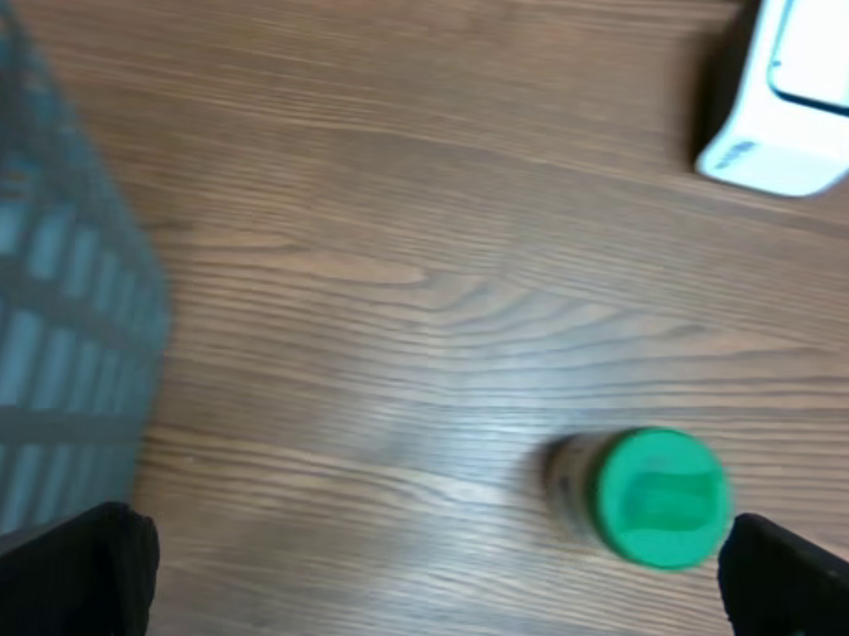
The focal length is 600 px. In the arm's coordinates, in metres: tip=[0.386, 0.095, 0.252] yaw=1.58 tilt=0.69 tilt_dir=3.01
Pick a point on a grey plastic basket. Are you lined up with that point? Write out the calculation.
Grey plastic basket: pixel (6, 317)
Spot straight below the gripper: (376, 485)
Gap right in the picture ≈ -0.103 m
Gap up in the picture ≈ 0.047 m
Picture right, in the arm's axes = (cos(yaw), sin(yaw)) = (cos(1.58), sin(1.58)) = (-0.009, 1.000)
Picture up, in the arm's axes = (-sin(yaw), cos(yaw)) = (-1.000, -0.009)
Move = gap right × picture right + gap up × picture up = -0.103 × (-0.009, 1.000) + 0.047 × (-1.000, -0.009) = (-0.046, -0.103) m
New position = tip + move = (0.386, 0.095) + (-0.046, -0.103) = (0.340, -0.008) m
Distance to move = √((-0.046)² + (-0.103)²) = 0.113 m
Lined up (within 0.02 m)? 0.113 ≥ 0.02, so no
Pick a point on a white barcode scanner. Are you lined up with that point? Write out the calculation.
White barcode scanner: pixel (805, 70)
Spot straight below the gripper: (376, 485)
Gap right in the picture ≈ 0.247 m
Gap up in the picture ≈ 0.244 m
Picture right, in the arm's axes = (cos(yaw), sin(yaw)) = (cos(1.58), sin(1.58)) = (-0.009, 1.000)
Picture up, in the arm's axes = (-sin(yaw), cos(yaw)) = (-1.000, -0.009)
Move = gap right × picture right + gap up × picture up = 0.247 × (-0.009, 1.000) + 0.244 × (-1.000, -0.009) = (-0.246, 0.245) m
New position = tip + move = (0.386, 0.095) + (-0.246, 0.245) = (0.140, 0.340) m
Distance to move = √((-0.246)² + 0.245²) = 0.347 m
Lined up (within 0.02 m)? 0.347 ≥ 0.02, so no
